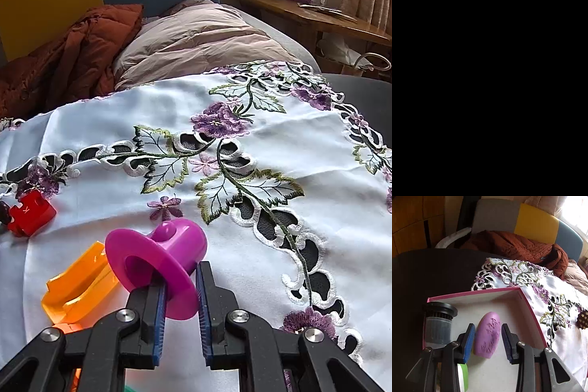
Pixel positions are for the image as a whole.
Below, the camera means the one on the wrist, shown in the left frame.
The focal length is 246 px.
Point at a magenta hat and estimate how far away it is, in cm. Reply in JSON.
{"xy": [157, 264], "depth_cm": 9.8}
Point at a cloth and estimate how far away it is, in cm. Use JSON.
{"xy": [101, 123], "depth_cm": 27.5}
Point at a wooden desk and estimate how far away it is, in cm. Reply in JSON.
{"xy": [314, 16], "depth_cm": 51.6}
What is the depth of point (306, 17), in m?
0.496
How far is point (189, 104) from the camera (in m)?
0.278
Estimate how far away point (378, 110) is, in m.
0.265
